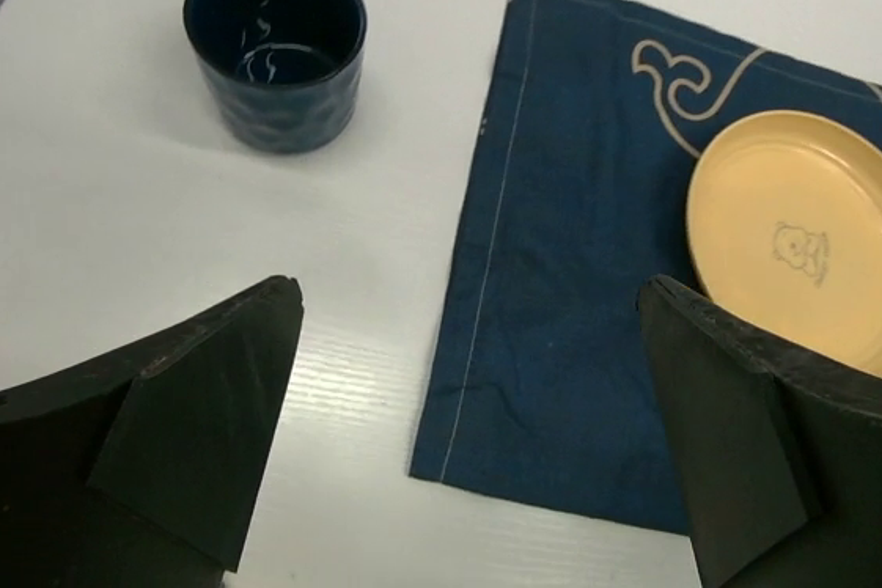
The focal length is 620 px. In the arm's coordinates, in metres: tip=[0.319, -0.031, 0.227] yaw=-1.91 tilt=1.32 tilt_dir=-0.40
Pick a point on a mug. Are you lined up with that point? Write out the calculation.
Mug: at (274, 14)
Where the gripper would land if lowered straight down: (395, 403)
Gap right in the image ~ -0.087 m
Gap up in the image ~ 0.208 m
Image right, in the arm's axes = (cos(yaw), sin(yaw)) = (cos(-1.91), sin(-1.91)) = (-0.333, -0.943)
Image up, in the arm's axes = (-sin(yaw), cos(yaw)) = (0.943, -0.333)
Move = gap right * image right + gap up * image up = -0.087 * (-0.333, -0.943) + 0.208 * (0.943, -0.333) = (0.225, 0.013) m
Target = tip + move = (0.319, -0.031) + (0.225, 0.013) = (0.544, -0.018) m
Distance to move = sqrt(0.225**2 + 0.013**2) = 0.225 m
Lined up (within 0.02 m)? 0.225 >= 0.02, so no
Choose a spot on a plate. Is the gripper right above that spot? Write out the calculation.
Plate: at (815, 242)
Where the gripper would land if lowered straight down: (395, 403)
Gap right in the image ~ 0.286 m
Gap up in the image ~ 0.116 m
Image right, in the arm's axes = (cos(yaw), sin(yaw)) = (cos(-1.91), sin(-1.91)) = (-0.333, -0.943)
Image up, in the arm's axes = (-sin(yaw), cos(yaw)) = (0.943, -0.333)
Move = gap right * image right + gap up * image up = 0.286 * (-0.333, -0.943) + 0.116 * (0.943, -0.333) = (0.014, -0.308) m
Target = tip + move = (0.319, -0.031) + (0.014, -0.308) = (0.333, -0.339) m
Distance to move = sqrt(0.014**2 + (-0.308)**2) = 0.308 m
Lined up (within 0.02 m)? 0.308 >= 0.02, so no
